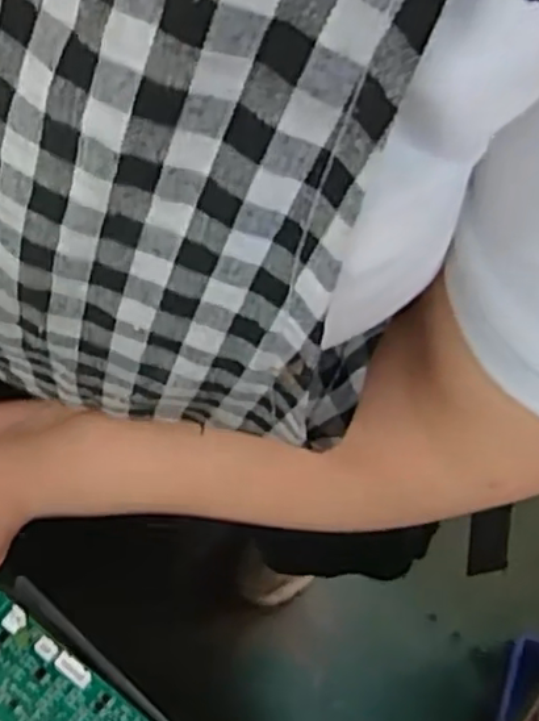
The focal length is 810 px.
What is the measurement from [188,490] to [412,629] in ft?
2.981

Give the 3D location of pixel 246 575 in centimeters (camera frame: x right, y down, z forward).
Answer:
(-3.0, 28.4, 105.4)

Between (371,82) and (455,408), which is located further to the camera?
(455,408)

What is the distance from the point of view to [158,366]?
7.58 inches

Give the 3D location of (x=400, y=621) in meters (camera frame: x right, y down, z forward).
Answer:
(0.178, 0.356, 1.096)

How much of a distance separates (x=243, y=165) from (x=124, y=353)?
68mm

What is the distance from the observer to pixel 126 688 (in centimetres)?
32.7

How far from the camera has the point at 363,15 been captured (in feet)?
0.382

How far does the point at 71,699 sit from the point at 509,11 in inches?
11.72

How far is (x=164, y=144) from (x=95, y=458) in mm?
170

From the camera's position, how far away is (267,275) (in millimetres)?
159

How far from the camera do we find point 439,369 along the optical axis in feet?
0.710

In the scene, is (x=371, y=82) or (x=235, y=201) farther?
(x=235, y=201)

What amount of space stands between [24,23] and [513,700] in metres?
1.001

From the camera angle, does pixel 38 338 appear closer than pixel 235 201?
No

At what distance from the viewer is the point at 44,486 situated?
296 millimetres

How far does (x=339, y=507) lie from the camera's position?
0.808 ft

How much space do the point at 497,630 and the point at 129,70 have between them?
1.065m

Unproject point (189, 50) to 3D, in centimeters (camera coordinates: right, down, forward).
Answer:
(-1.2, -4.6, 12.7)

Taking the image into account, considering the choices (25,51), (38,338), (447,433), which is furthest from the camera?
(447,433)

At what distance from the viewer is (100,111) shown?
0.458 feet

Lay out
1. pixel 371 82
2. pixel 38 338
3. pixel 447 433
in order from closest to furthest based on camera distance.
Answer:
pixel 371 82, pixel 38 338, pixel 447 433

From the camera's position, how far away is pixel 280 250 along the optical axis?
0.153 metres
